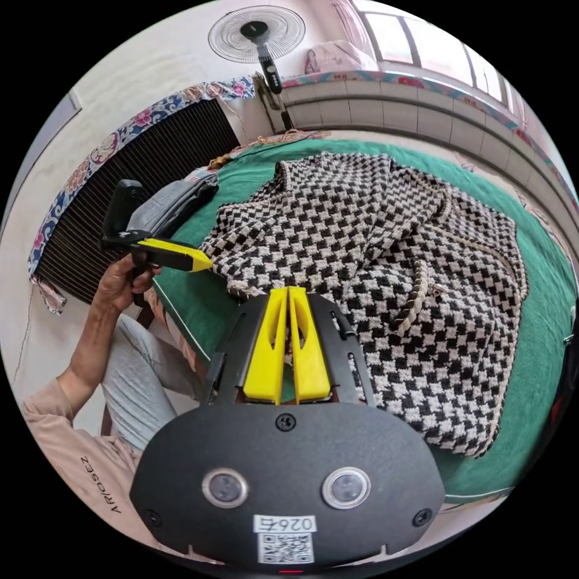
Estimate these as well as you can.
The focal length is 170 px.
Give me the range from the camera to the surface at x=400, y=271.
(a) 15.6 cm
(b) 25.4 cm
Answer: b
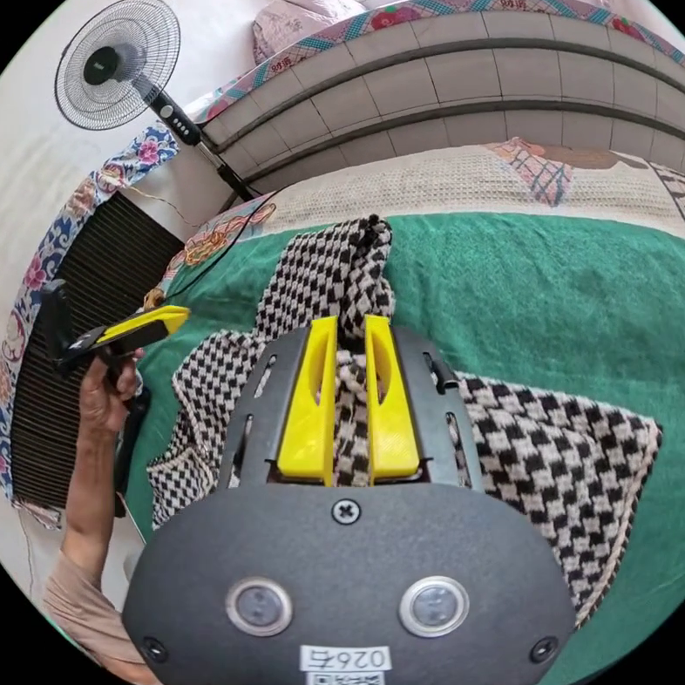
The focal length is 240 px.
Give me the range from the camera to the surface at x=343, y=301.
(a) 32.4 cm
(b) 69.0 cm
Answer: a
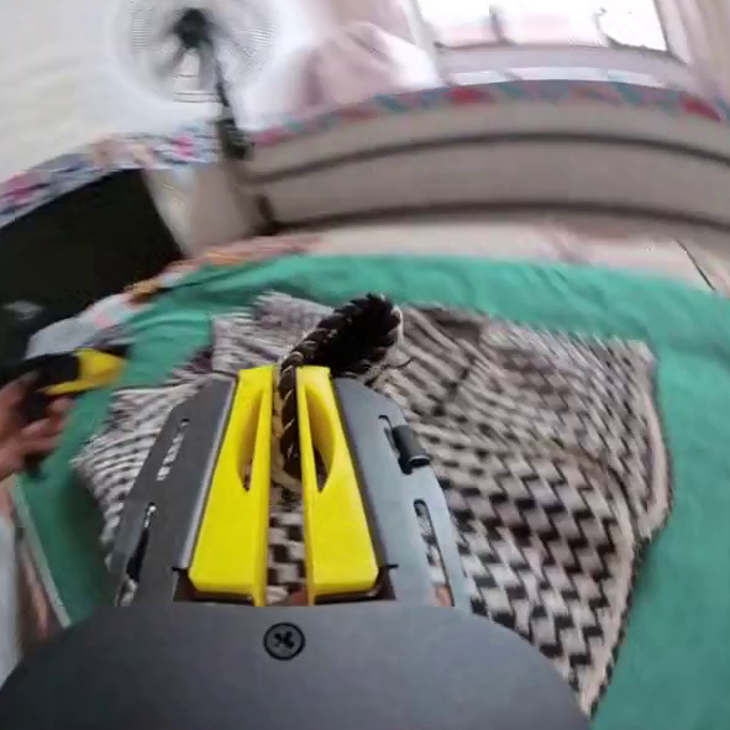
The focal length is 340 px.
Give me the range from the camera to the surface at x=508, y=440.
(a) 332.7 cm
(b) 33.6 cm
(c) 155.0 cm
(d) 72.2 cm
Answer: b
